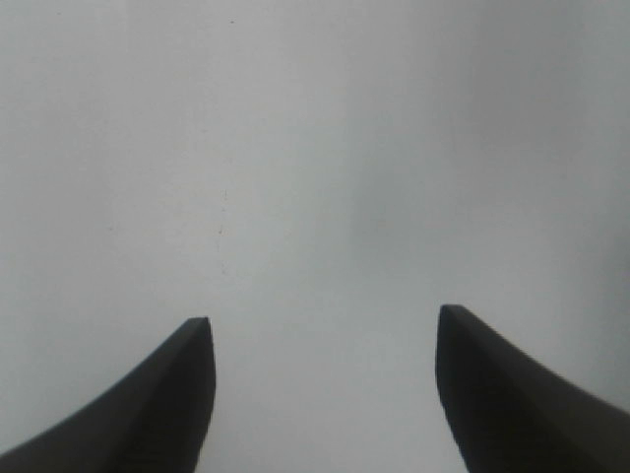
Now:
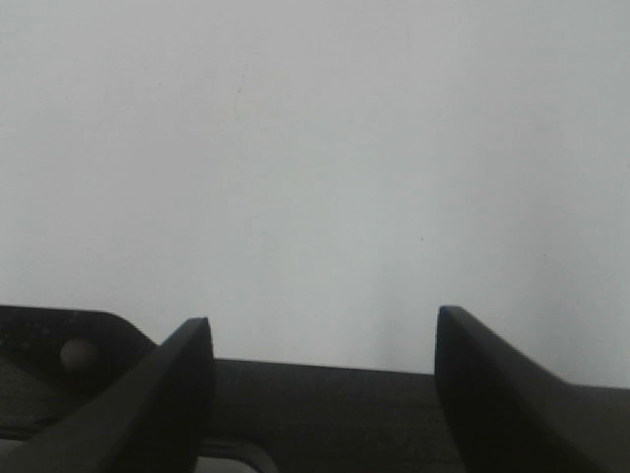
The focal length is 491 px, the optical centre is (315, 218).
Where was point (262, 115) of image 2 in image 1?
[251, 266]
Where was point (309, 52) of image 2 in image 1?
[305, 164]
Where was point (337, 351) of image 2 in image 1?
out of view
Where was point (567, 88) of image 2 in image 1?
out of view
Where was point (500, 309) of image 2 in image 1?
out of view
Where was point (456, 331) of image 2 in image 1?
on the gripper
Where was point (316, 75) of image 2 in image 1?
[318, 199]
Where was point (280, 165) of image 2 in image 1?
[284, 333]
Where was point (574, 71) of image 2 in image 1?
out of view
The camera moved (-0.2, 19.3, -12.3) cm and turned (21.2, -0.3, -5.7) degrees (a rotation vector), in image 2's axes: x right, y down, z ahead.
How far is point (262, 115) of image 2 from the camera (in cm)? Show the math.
Same point in image 1: (251, 266)
Lens distortion: small
With the camera's turn undone = (251, 266) rotated by (-21.2, 0.3, 5.7) degrees = (232, 458)
Shift in y = 458 - 115 = 343 px
Pixels from centre = 458 - 218 = 240 px
Depth = (focal length * move down - pixels from centre * move ahead) / shift = (491 * 19.3 - 240 * (-12.3)) / 343 = (9476.3 - (-2952)) / 343 = 12428.3 / 343 = 36.2 cm
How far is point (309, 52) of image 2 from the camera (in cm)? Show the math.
Same point in image 1: (305, 164)
Lens distortion: small
With the camera's turn undone = (305, 164) rotated by (-21.2, 0.3, 5.7) degrees = (304, 348)
Shift in y = 348 - 52 = 296 px
Pixels from centre = 348 - 218 = 130 px
Depth = (focal length * move down - pixels from centre * move ahead) / shift = (491 * 19.3 - 130 * (-12.3)) / 296 = (9476.3 - (-1599)) / 296 = 11075.3 / 296 = 37.4 cm
